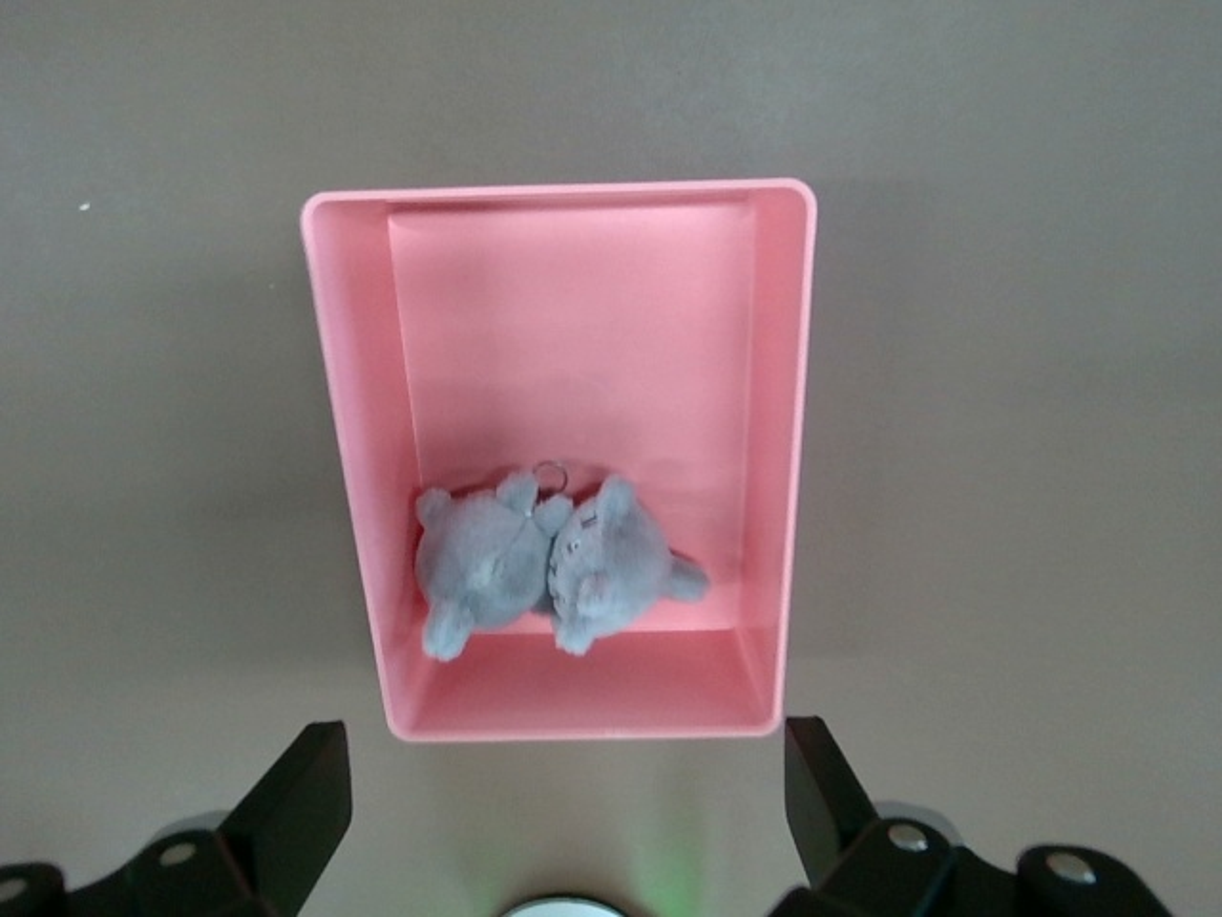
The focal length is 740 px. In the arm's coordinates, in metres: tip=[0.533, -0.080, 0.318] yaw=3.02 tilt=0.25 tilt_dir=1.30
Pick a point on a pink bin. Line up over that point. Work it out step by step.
Pink bin: pixel (600, 329)
Where the gripper would land: (611, 370)
Gap right in the image ~ -0.006 m
Gap up in the image ~ 0.026 m
Image right, in the arm's axes = (cos(yaw), sin(yaw)) = (cos(3.02), sin(3.02)) = (-0.993, 0.121)
Image up, in the arm's axes = (-sin(yaw), cos(yaw)) = (-0.121, -0.993)
Move = gap right * image right + gap up * image up = -0.006 * (-0.993, 0.121) + 0.026 * (-0.121, -0.993) = (0.003, -0.027) m
Target = tip + move = (0.533, -0.080) + (0.003, -0.027) = (0.536, -0.107) m
Distance to move = sqrt(0.003**2 + (-0.027)**2) = 0.027 m
Lined up before moving (within 0.02 m)? 0.027 >= 0.02, so no
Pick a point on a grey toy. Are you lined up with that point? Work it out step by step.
Grey toy: pixel (485, 543)
Where the gripper would land: (611, 370)
Gap right in the image ~ -0.075 m
Gap up in the image ~ -0.092 m
Image right, in the arm's axes = (cos(yaw), sin(yaw)) = (cos(3.02), sin(3.02)) = (-0.993, 0.121)
Image up, in the arm's axes = (-sin(yaw), cos(yaw)) = (-0.121, -0.993)
Move = gap right * image right + gap up * image up = -0.075 * (-0.993, 0.121) + (-0.092) * (-0.121, -0.993) = (0.086, 0.082) m
Target = tip + move = (0.533, -0.080) + (0.086, 0.082) = (0.619, 0.002) m
Distance to move = sqrt(0.086**2 + 0.082**2) = 0.119 m
Lined up (within 0.02 m)? 0.119 >= 0.02, so no
